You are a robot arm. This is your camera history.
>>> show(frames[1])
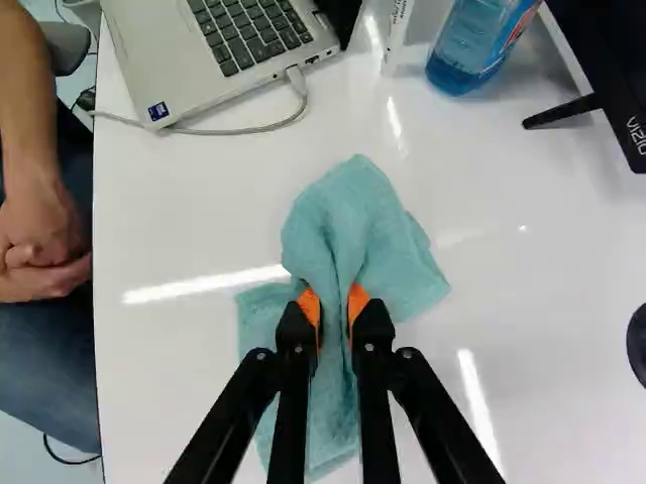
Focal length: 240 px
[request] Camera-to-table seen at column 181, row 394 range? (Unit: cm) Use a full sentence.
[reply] The depth of the table seen at column 181, row 394 is 19.8 cm.
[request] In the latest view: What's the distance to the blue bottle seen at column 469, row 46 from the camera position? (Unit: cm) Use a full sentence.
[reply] The camera is separated from the blue bottle seen at column 469, row 46 by 20.6 cm.
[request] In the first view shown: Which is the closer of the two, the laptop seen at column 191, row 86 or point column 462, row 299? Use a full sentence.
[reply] Weighing the laptop seen at column 191, row 86 against point column 462, row 299 for camera distance, the nearer is point column 462, row 299.
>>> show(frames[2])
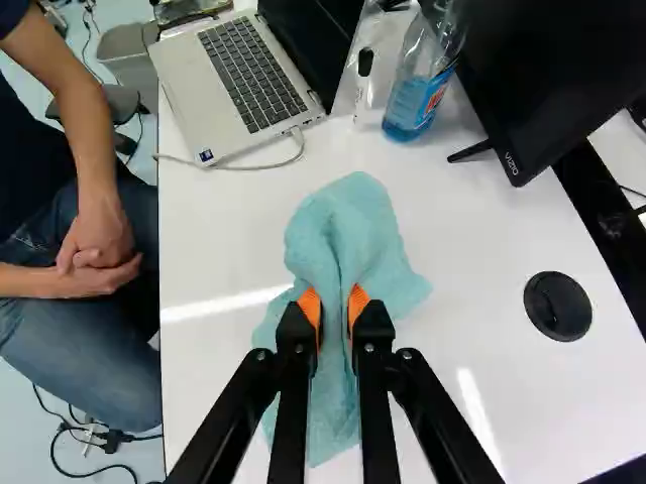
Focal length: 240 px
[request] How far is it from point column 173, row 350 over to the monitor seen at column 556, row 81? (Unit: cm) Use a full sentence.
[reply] The monitor seen at column 556, row 81 lies at a distance from point column 173, row 350 of about 51.7 cm.
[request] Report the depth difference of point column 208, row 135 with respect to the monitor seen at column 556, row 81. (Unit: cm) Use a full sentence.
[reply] The depth of point column 208, row 135 exceeds that of the monitor seen at column 556, row 81 by 14.1 cm.
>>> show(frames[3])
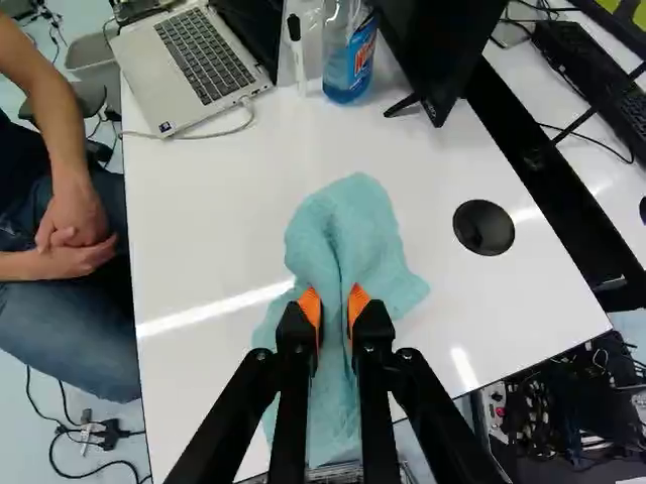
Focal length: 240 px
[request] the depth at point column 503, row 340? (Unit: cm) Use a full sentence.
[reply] Looking through the camera, point column 503, row 340 is about 30.5 cm away.
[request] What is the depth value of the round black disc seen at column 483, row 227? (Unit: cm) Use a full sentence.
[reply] The round black disc seen at column 483, row 227 has a depth from the camera of 35.1 cm.
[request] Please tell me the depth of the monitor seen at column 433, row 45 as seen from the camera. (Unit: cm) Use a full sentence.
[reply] The depth at the monitor seen at column 433, row 45 is 31.6 cm.
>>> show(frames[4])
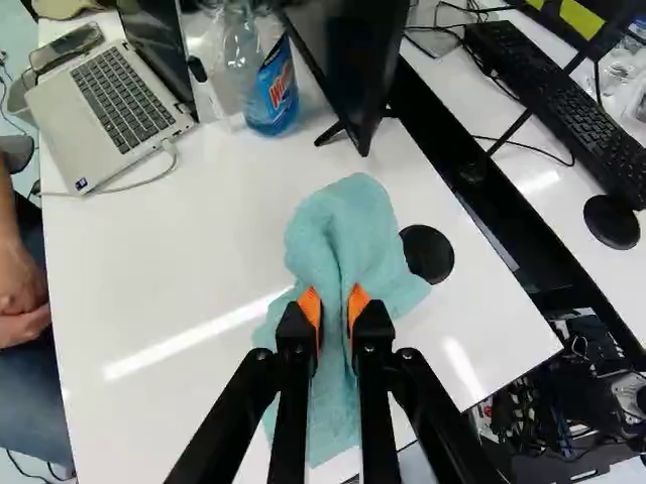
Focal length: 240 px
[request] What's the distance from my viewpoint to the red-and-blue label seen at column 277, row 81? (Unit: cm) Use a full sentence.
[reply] In camera coordinates, the red-and-blue label seen at column 277, row 81 has a depth of 34.0 cm.
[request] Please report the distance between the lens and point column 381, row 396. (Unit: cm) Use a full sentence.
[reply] From the viewpoint of this photo, point column 381, row 396 is 10.3 cm away.
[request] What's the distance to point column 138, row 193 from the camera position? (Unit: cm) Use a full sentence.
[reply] From the viewpoint of this photo, point column 138, row 193 is 37.8 cm away.
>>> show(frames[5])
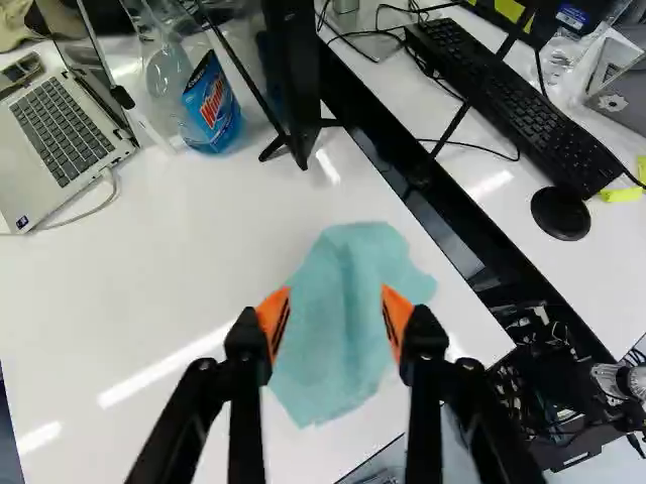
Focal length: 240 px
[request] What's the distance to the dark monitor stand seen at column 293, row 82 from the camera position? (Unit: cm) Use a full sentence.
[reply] The z-distance from the camera to the dark monitor stand seen at column 293, row 82 is 22.9 cm.
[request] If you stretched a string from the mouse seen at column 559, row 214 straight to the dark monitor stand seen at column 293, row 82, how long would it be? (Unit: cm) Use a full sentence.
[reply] The real-world distance between the mouse seen at column 559, row 214 and the dark monitor stand seen at column 293, row 82 is approximately 41.0 cm.
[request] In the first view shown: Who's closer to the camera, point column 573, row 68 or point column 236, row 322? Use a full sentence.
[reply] Of point column 236, row 322 and point column 573, row 68, the one nearer the lens is point column 236, row 322.
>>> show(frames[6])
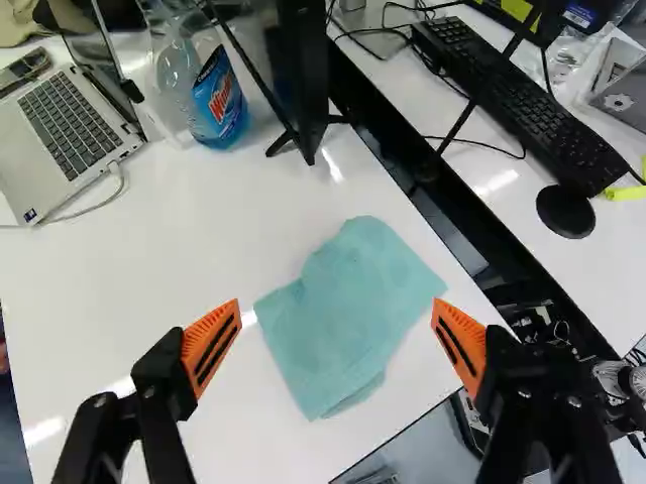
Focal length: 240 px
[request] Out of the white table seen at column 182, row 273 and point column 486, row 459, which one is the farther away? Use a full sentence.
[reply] Of the white table seen at column 182, row 273 and point column 486, row 459, the one with the larger depth is the white table seen at column 182, row 273.
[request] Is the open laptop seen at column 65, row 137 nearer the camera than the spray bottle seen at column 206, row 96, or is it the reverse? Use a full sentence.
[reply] Between the open laptop seen at column 65, row 137 and the spray bottle seen at column 206, row 96, the one more in the foreground is the spray bottle.
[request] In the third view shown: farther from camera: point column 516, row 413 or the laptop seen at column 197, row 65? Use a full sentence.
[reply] Looking at point column 516, row 413 and the laptop seen at column 197, row 65, the one further back is point column 516, row 413.
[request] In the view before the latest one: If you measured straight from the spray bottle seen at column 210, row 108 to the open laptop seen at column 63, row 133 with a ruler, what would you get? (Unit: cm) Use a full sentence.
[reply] As the crow flies, the spray bottle seen at column 210, row 108 to the open laptop seen at column 63, row 133 is 30.4 cm.
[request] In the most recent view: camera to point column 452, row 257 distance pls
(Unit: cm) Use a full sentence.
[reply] Point column 452, row 257 lies at roughly 34.3 cm from the camera.
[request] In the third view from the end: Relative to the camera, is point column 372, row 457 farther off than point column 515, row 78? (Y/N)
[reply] N
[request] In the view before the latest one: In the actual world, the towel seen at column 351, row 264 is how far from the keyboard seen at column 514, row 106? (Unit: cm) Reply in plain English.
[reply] Straight-line distance, the towel seen at column 351, row 264 to the keyboard seen at column 514, row 106: 38.0 cm.
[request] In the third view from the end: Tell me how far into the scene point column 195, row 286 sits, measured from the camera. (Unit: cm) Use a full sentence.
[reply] Seen from the camera, point column 195, row 286 lies at a depth of 33.1 cm.
